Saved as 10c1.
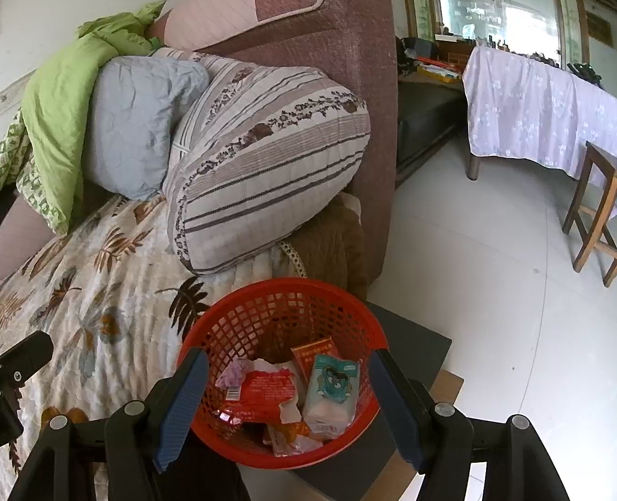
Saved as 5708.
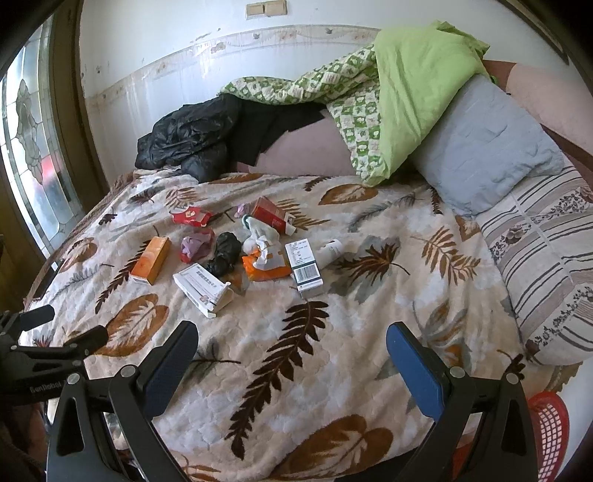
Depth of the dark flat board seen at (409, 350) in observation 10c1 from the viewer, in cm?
42.7 centimetres
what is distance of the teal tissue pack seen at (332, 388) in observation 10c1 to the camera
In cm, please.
27.6 centimetres
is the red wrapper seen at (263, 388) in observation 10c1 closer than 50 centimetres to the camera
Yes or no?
yes
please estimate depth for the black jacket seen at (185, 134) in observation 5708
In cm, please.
62.2 centimetres
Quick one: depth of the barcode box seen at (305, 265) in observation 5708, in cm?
30.9 centimetres
